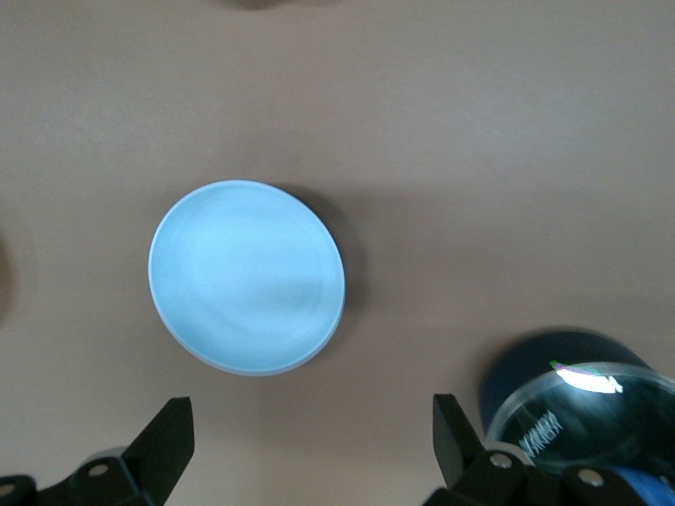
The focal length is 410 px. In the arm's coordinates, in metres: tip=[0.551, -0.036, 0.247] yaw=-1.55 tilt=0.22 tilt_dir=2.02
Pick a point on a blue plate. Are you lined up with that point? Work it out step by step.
Blue plate: pixel (247, 273)
Spot straight below the gripper: (377, 264)
Offset right in the picture ~ -0.134 m
Offset up in the picture ~ -0.013 m
Picture right, in the arm's axes = (cos(yaw), sin(yaw)) = (cos(-1.55), sin(-1.55)) = (0.021, -1.000)
Picture up, in the arm's axes = (-sin(yaw), cos(yaw)) = (1.000, 0.021)
Move = offset right * picture right + offset up * picture up = -0.134 * (0.021, -1.000) + (-0.013) * (1.000, 0.021) = (-0.016, 0.134) m
Target = tip + move = (0.551, -0.036) + (-0.016, 0.134) = (0.535, 0.098) m
Distance to move = sqrt((-0.016)**2 + 0.134**2) = 0.135 m
Lined up (within 0.02 m)? 0.135 >= 0.02, so no
